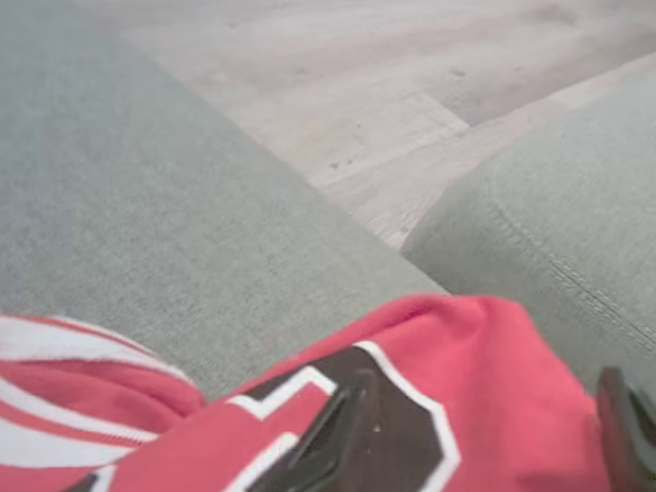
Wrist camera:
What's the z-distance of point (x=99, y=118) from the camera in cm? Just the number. 28.6
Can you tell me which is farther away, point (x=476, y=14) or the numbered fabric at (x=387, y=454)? point (x=476, y=14)
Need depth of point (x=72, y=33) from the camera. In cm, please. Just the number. 33.9
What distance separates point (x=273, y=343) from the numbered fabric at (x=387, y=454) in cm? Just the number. 10.5
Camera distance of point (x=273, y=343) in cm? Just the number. 20.4
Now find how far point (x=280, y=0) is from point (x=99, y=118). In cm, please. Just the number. 108.6
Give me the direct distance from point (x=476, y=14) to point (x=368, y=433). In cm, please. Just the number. 157.1
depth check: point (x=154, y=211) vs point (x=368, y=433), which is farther point (x=154, y=211)
